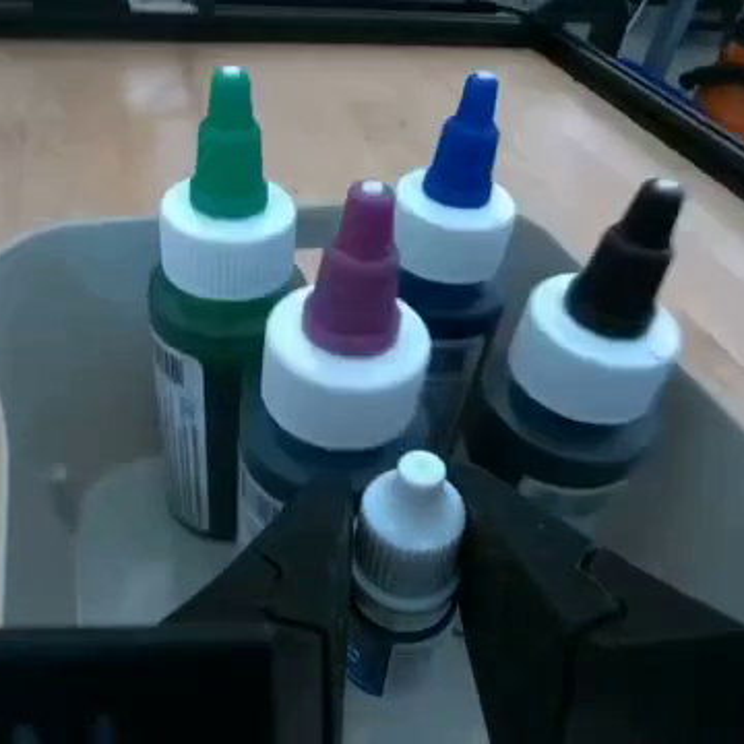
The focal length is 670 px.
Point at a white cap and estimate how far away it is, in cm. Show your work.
Position in the image: (590, 375)
Edges: (517, 326), (664, 381)
Apparent span = sqrt((664 - 517)^2 + (381 - 326)^2) = 157 px
Real span: about 2.6 cm
Depth = focal length * real span / apparent span = 670 * 2.6 / 157 = 11.1 cm
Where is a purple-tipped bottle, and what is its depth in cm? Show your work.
Position in the image: (333, 420)
Edges: (262, 358), (427, 369)
Apparent span = sqrt((427 - 262)^2 + (369 - 358)^2) = 165 px
Real span: about 2.7 cm
Depth = focal length * real span / apparent span = 670 * 2.7 / 165 = 11.0 cm
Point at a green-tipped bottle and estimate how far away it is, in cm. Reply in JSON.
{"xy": [222, 277], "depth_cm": 13.0}
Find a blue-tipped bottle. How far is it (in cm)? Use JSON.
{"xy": [451, 207], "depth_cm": 13.6}
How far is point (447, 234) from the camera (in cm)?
13.4
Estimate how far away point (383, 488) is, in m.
0.090
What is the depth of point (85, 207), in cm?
31.2
